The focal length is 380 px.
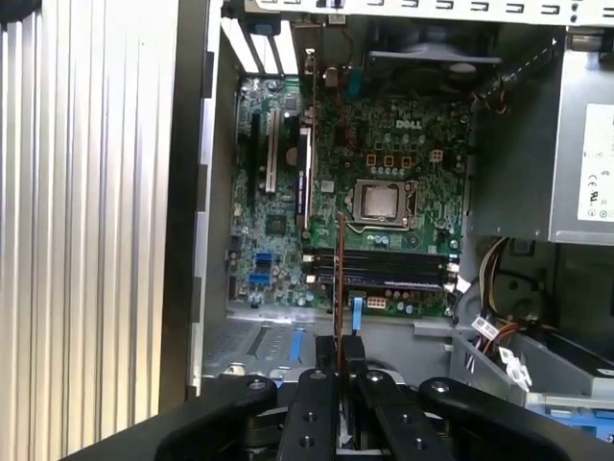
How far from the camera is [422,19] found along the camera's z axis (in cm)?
24.6

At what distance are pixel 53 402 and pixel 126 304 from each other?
15.1 centimetres

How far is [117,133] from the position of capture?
424mm

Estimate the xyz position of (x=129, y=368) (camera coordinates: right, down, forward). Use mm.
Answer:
(-207, 156, 439)

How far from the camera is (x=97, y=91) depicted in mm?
423

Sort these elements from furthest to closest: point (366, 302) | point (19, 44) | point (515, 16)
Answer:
point (19, 44) > point (366, 302) > point (515, 16)

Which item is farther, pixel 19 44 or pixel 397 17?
pixel 19 44

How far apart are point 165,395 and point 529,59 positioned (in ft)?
1.205

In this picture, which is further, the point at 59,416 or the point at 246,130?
the point at 59,416

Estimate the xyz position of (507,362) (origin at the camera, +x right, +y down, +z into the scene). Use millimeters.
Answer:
(157, 101, 296)

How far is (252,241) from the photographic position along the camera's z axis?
41.0cm

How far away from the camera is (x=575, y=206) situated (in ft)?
0.842

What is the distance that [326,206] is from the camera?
0.406 m

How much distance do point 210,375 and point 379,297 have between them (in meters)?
0.195

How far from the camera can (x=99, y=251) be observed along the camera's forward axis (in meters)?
0.434

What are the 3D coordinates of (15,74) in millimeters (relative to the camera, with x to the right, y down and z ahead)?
(-333, -183, 429)

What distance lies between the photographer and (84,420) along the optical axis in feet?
1.453

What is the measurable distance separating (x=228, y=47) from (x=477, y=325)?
0.360m

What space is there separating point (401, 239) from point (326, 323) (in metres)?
0.124

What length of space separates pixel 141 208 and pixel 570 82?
41.1cm

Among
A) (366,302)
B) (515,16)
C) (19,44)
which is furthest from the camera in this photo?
(19,44)

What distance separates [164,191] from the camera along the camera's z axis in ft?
1.392

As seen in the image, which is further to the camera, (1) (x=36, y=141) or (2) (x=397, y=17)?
(1) (x=36, y=141)
